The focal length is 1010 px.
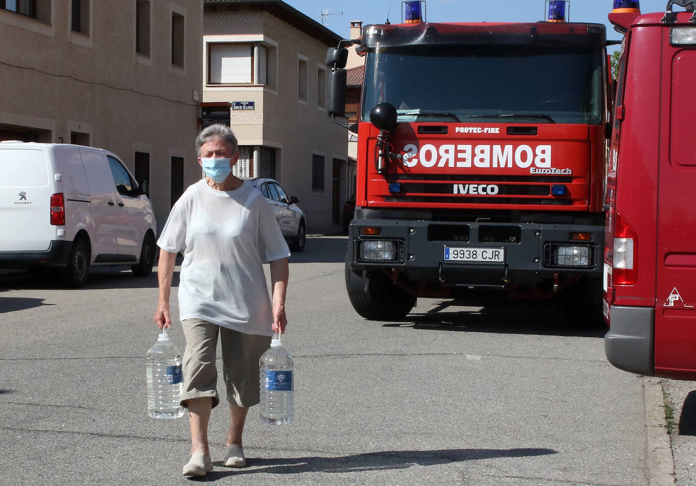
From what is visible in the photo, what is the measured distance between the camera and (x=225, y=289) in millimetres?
4746

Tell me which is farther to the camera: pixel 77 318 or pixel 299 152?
pixel 299 152

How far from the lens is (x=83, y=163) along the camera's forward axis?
13.9 meters

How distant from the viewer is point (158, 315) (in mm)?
4812

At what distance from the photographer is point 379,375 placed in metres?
7.39

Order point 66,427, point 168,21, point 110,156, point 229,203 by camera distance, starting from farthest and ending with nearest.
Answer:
point 168,21 → point 110,156 → point 66,427 → point 229,203

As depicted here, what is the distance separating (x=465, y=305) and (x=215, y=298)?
26.2ft

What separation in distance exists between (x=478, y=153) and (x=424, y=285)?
1.57 m

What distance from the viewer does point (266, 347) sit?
489 cm

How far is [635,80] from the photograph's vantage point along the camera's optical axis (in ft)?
18.1

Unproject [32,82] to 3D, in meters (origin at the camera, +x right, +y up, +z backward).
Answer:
(-6.44, 3.29, -20.67)

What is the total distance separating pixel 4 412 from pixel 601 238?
538cm

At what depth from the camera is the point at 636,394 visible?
6891 mm

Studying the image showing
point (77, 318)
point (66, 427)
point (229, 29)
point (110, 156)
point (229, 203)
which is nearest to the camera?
point (229, 203)

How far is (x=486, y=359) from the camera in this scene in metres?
8.17

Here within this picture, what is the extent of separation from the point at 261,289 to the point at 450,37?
213 inches

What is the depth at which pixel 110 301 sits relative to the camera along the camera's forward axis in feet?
40.4

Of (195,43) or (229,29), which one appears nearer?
(195,43)

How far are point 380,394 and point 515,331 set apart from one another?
11.8 feet

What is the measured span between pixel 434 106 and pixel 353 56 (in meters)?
57.5

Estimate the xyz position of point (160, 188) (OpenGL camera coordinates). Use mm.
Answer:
(-4992, 1462, -26906)

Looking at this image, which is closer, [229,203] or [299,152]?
[229,203]

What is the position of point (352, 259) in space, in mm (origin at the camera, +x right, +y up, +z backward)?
(46, -156, -9602)
